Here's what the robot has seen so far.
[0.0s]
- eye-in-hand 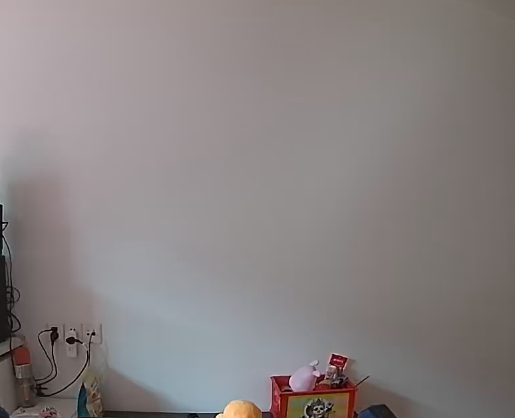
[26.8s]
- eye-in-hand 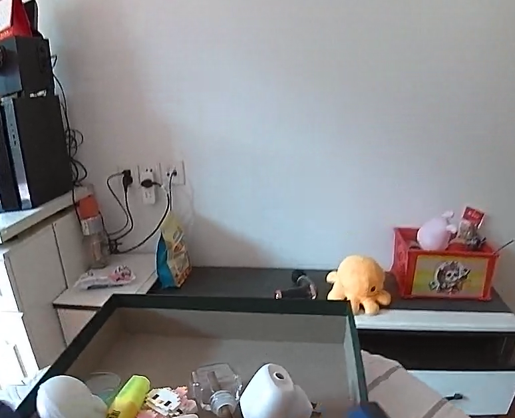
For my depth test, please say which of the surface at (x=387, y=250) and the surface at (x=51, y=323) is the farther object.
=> The surface at (x=387, y=250).
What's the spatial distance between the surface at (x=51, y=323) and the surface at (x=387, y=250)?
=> 3.8 ft.
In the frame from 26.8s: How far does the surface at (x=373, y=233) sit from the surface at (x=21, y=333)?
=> 3.9 ft.
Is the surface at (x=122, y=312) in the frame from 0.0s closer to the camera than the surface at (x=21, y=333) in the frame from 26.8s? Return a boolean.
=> False
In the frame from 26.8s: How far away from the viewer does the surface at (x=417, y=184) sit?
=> 4.4 ft.
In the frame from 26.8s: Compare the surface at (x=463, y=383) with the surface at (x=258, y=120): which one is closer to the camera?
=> The surface at (x=463, y=383).
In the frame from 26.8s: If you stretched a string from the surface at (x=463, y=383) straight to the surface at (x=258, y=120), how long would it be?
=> 3.5 ft.
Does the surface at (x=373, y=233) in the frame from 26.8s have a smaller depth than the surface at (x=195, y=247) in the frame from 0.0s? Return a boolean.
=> True
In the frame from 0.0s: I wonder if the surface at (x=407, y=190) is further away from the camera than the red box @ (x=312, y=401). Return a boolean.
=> True
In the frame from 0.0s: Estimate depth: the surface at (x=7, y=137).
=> 5.4 ft.
